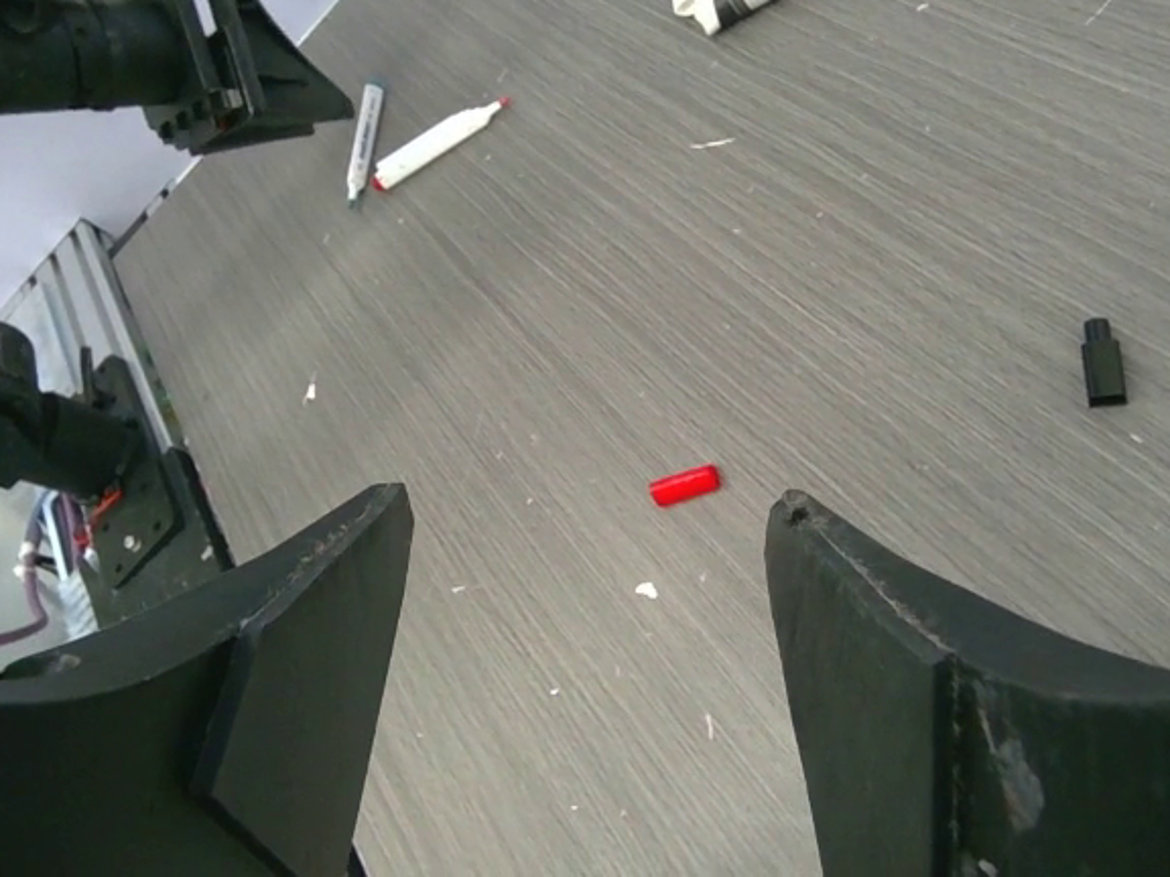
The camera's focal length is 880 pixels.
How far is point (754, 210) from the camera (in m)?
0.444
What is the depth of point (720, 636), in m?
0.370
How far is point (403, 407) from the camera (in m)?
0.516
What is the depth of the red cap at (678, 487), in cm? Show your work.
Actual span ≈ 3.2 cm
Opposite edges: (653, 495), (719, 475)
Span in pixels = √((719 − 653)² + (495 − 475)²) = 69 px
Depth = focal length × actual span ÷ span in pixels = 880 × 3.2 ÷ 69 = 40.8 cm
